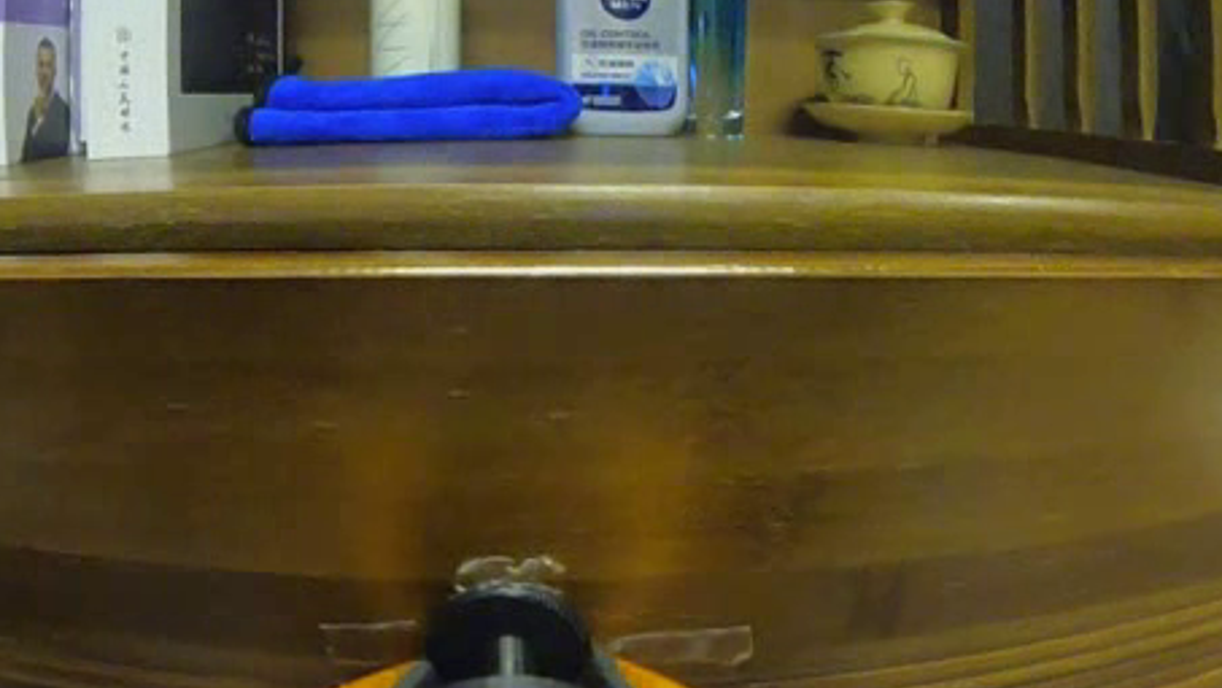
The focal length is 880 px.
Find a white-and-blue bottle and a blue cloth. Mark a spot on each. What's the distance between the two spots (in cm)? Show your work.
White-and-blue bottle: at (627, 4), depth: about 37.3 cm
Blue cloth: at (470, 106), depth: about 34.9 cm
Difference in the image plane: about 9.3 cm
Depth difference = 37.3 - 34.9 = 2.4 cm
Straight-line distance = sqrt(difference in the image plane^2 + depth difference^2) = sqrt(9.3^2 + 2.4^2) = 9.6 cm
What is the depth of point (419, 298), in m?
0.14
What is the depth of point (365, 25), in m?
0.48
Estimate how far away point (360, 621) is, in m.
0.15
